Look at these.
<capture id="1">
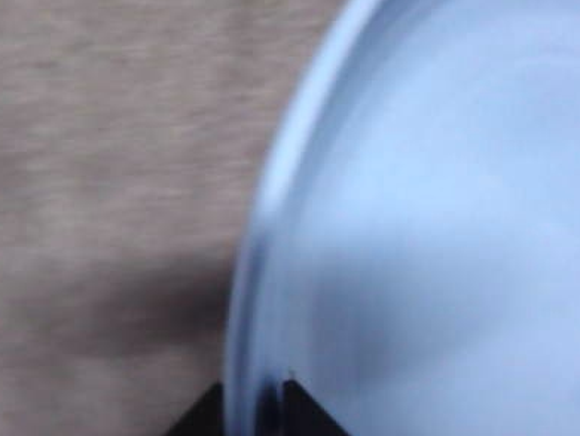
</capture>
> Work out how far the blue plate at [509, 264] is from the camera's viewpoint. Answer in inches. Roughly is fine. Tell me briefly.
Estimated at 6 inches.
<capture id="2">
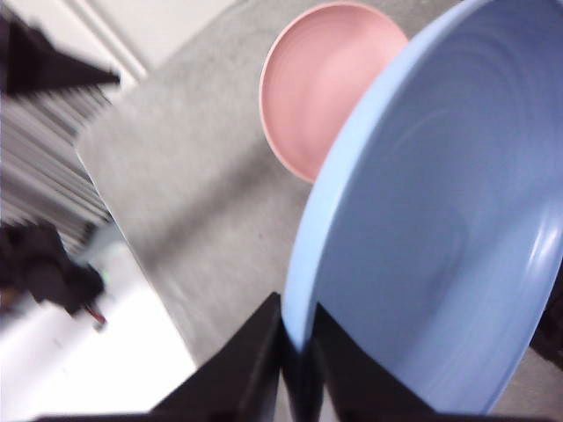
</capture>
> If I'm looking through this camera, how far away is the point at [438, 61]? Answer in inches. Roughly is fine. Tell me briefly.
5 inches.
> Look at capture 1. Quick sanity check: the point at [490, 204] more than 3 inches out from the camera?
yes
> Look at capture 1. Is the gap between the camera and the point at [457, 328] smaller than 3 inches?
no
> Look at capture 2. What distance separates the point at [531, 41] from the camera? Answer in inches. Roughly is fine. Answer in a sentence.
That's 6 inches.
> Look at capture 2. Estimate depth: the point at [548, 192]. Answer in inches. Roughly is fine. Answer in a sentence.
Its depth is about 8 inches.
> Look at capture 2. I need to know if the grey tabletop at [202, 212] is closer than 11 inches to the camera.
no
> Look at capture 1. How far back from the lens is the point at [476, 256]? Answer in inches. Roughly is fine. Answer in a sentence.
It's roughly 6 inches from the lens.
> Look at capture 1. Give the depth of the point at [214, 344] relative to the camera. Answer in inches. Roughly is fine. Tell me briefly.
Estimated at 6 inches.
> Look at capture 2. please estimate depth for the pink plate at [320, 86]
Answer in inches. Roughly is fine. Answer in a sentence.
Its depth is about 18 inches.
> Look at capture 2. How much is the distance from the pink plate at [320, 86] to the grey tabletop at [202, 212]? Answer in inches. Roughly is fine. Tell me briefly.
roughly 10 inches
